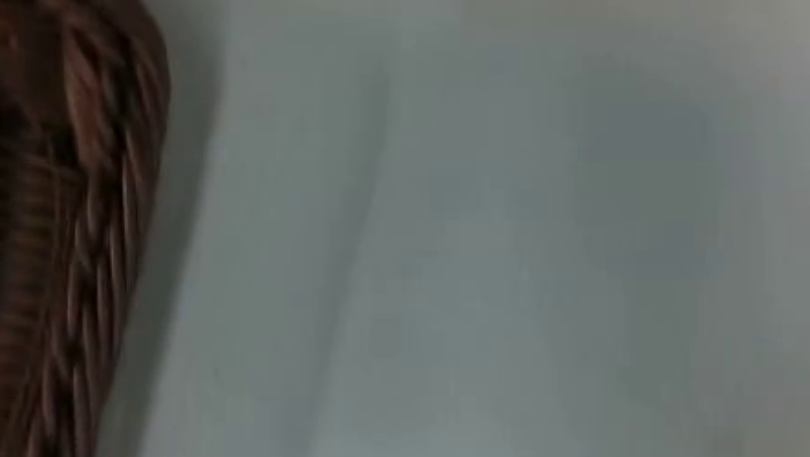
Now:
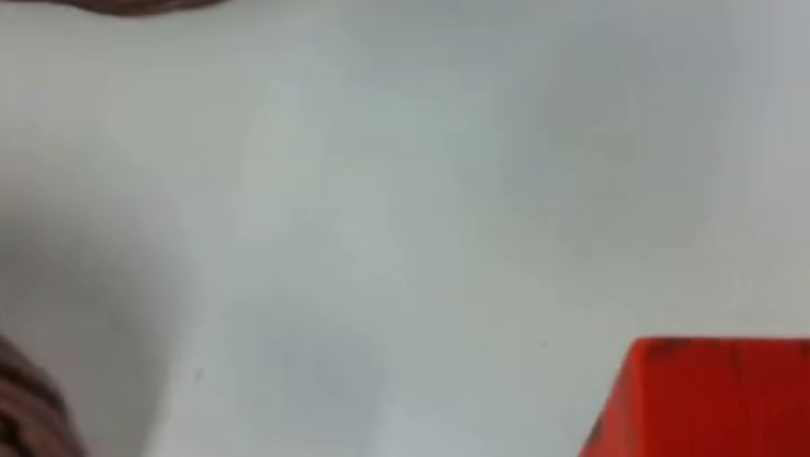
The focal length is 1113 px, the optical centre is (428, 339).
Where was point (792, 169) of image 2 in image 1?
out of view
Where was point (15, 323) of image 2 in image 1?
hidden
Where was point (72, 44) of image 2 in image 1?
out of view
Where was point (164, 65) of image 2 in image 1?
out of view
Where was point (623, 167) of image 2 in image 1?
out of view
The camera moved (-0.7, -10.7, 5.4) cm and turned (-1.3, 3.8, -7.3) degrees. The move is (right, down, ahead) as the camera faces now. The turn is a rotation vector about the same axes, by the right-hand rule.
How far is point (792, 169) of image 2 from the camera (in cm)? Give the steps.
In image 1: out of view, so can't triangulate
Estimated depth ≈ 27.3 cm
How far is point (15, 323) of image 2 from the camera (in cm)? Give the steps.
In image 1: hidden, so can't triangulate
Estimated depth ≈ 26.9 cm
